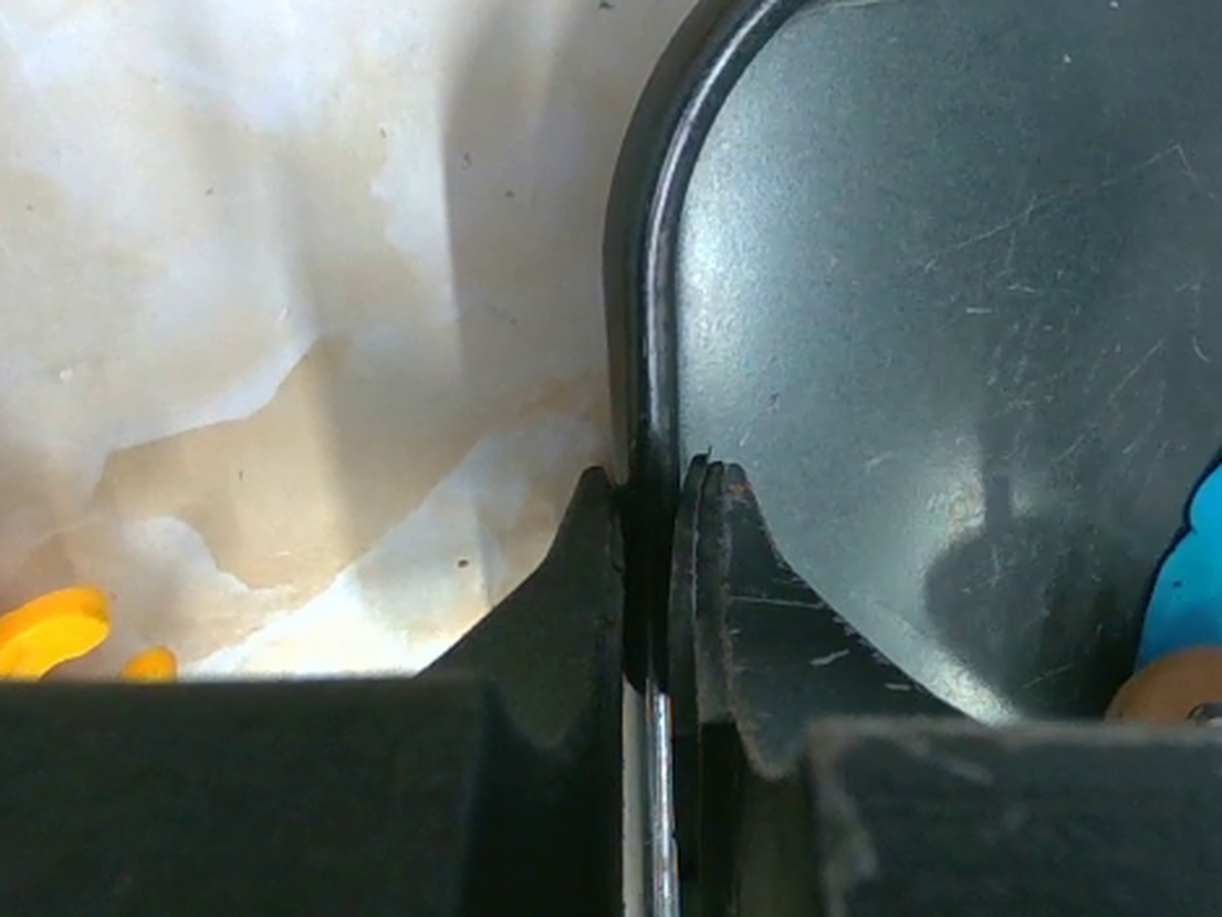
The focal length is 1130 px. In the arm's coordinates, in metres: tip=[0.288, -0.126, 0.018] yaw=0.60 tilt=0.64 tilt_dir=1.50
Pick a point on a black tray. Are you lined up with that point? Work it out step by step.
Black tray: pixel (1072, 123)
Spot straight below the gripper: (656, 475)
Gap right in the picture ≈ 0.063 m
Gap up in the picture ≈ 0.044 m
Picture right, in the arm's axes = (cos(yaw), sin(yaw)) = (cos(0.60), sin(0.60)) = (0.825, 0.565)
Picture up, in the arm's axes = (-sin(yaw), cos(yaw)) = (-0.565, 0.825)
Move = gap right × picture right + gap up × picture up = 0.063 × (0.825, 0.565) + 0.044 × (-0.565, 0.825) = (0.027, 0.072) m
New position = tip + move = (0.288, -0.126) + (0.027, 0.072) = (0.315, -0.054) m
Distance to move = √(0.027² + 0.072²) = 0.077 m
Lined up (within 0.02 m)? 0.077 ≥ 0.02, so no
